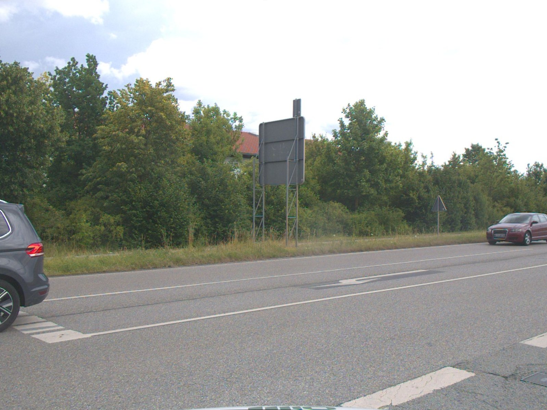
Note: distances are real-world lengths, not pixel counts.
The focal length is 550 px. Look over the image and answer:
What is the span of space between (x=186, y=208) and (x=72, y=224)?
202 inches

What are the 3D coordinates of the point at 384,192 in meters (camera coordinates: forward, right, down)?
(36.71, 7.33, -0.79)

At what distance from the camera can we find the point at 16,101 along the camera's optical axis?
64.5 ft

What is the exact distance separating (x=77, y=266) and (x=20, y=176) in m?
8.23

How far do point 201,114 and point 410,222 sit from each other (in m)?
15.6

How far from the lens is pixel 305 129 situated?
20.5m

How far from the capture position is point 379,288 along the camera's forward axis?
1082 cm

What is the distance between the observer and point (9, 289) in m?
6.94

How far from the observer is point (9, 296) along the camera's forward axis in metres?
7.06

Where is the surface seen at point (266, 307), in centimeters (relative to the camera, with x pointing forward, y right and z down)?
(884, -11, 156)

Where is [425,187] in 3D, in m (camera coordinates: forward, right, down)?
(38.80, 10.60, -1.19)

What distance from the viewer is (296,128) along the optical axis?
2074cm

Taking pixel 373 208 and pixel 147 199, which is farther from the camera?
pixel 373 208

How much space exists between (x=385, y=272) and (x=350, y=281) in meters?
2.24

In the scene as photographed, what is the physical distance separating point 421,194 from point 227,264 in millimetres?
24125

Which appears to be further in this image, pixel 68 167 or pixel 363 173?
pixel 363 173

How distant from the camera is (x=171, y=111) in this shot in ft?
82.0

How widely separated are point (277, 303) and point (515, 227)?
1948 centimetres

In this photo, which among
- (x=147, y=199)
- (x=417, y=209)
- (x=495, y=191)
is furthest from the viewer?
(x=495, y=191)

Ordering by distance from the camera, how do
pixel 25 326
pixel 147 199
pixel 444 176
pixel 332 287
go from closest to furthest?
pixel 25 326, pixel 332 287, pixel 147 199, pixel 444 176

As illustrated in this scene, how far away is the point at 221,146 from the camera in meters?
31.8

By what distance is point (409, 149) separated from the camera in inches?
1588
